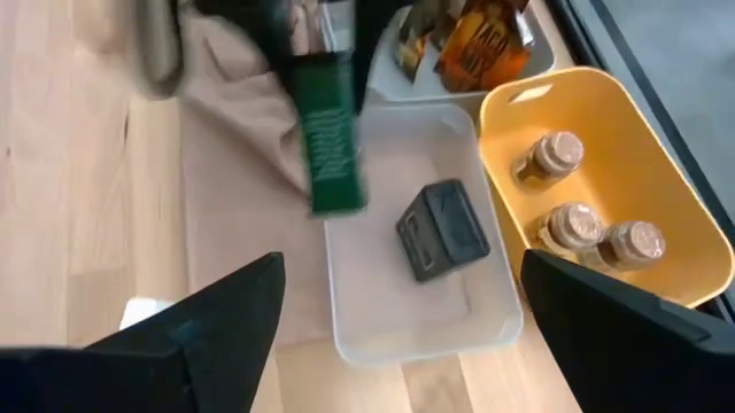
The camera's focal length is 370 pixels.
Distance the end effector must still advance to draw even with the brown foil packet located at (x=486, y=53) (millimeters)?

260 millimeters

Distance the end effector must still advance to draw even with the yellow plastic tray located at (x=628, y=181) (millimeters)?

220 millimeters

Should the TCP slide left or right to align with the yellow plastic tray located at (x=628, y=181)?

right

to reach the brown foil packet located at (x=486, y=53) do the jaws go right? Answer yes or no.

yes

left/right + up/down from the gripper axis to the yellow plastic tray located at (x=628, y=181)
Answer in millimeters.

222 millimeters to the right, then 39 millimeters down

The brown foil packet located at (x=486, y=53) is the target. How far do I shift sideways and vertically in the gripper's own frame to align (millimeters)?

94 millimeters to the right, then 68 millimeters up

